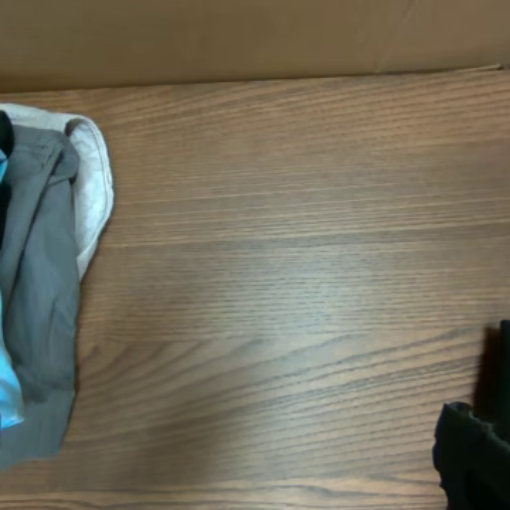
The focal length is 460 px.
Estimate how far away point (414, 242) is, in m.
0.429
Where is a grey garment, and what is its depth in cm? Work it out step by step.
Position in the image: (37, 275)
Edges: (36, 129), (36, 456)
Size in the image = 456 - 129 = 327 px
Physical size ≈ 25.7 cm
Distance = focal length * physical size / size in the image = 460 * 25.7 / 327 = 36.2 cm
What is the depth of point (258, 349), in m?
0.412
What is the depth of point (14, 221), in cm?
32.7
